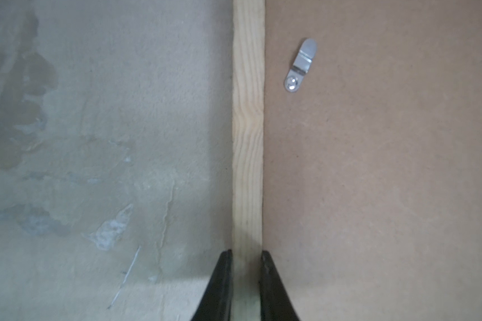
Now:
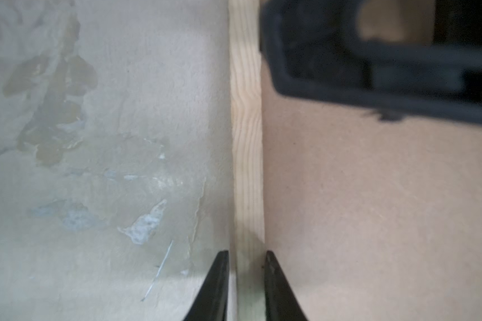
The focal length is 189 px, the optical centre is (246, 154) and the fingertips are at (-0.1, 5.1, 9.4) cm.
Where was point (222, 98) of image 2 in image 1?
[191, 100]
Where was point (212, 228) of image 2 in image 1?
[181, 233]
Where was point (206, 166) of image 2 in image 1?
[175, 169]
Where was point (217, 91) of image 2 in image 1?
[185, 92]
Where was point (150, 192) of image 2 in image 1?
[115, 196]
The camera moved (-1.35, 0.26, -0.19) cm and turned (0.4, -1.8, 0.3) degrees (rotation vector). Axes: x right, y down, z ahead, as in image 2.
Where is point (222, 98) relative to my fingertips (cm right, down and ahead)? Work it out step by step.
Same point in image 1: (191, 100)
Lens distortion: small
Corrected for the turn = (191, 100) rotated by (-0.4, 1.8, -0.3) degrees = (197, 102)
Disparity in x = 197 - 222 = -25 px
Pixels from centre = 197 - 246 = -49 px
Depth = (focal length · move right - pixels from centre · move ahead) / disparity = (189 · (-1.35) - (-49) · (-0.19)) / (-25) = (-255.15 - 9.31) / (-25) = -264.46 / (-25) = 10.6 cm
Right of the camera = (x - centre x) · depth / focal length = (222 - 246) · 10.6 / 189 = -1.3 cm
Down from the camera = (y - centre y) · depth / focal length = (98 - 154) · 10.6 / 189 = -3.1 cm
Offset = (right, down, depth) - fingertips = (-1.3, -3.1, 10.6) - (-0.1, 5.1, 9.4) = (-1.2, -8.2, 1.2) cm
If I closed now, would that point be between the fingertips? no
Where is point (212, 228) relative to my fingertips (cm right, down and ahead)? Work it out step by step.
Same point in image 1: (181, 233)
Lens distortion: small
Corrected for the turn = (181, 233) rotated by (-0.4, 1.8, -0.3) degrees = (188, 234)
Disparity in x = 188 - 212 = -24 px
Pixels from centre = 188 - 246 = -58 px
Depth = (focal length · move right - pixels from centre · move ahead) / disparity = (189 · (-1.35) - (-58) · (-0.19)) / (-24) = (-255.15 - 11.02) / (-24) = -266.17 / (-24) = 11.1 cm
Right of the camera ≈ -2.0 cm
Down from the camera ≈ 4.1 cm
Offset = (right, down, depth) - fingertips = (-2.0, 4.1, 11.1) - (-0.1, 5.1, 9.4) = (-1.9, -1.0, 1.7) cm
If I closed now, would that point be between the fingertips? no
